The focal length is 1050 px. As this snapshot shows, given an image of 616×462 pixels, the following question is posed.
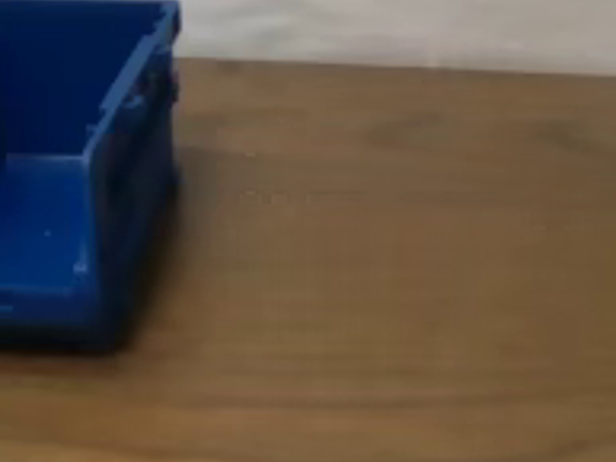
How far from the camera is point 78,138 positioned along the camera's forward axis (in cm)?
46.6

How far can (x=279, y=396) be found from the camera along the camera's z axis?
0.35 metres

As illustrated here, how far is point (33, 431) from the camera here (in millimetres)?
337

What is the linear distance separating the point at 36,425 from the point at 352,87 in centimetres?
25.5

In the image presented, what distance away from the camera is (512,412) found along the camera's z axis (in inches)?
13.22

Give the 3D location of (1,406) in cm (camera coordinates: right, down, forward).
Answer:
(-9.7, 5.6, 34.8)

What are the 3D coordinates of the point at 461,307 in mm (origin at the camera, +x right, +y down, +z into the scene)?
(57, 28, 382)

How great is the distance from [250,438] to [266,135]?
0.19 metres

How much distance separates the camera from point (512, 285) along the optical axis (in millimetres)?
392

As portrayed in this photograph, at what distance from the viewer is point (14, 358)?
1.205 feet

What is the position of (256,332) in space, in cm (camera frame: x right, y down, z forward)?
(-1.7, 3.6, 37.4)

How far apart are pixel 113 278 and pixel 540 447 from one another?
0.15 metres

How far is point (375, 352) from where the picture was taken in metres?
0.36

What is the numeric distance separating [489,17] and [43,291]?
29.6 cm

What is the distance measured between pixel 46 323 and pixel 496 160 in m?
0.21

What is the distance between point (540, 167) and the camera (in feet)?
1.52

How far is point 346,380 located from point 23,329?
108 millimetres

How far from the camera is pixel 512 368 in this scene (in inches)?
13.91
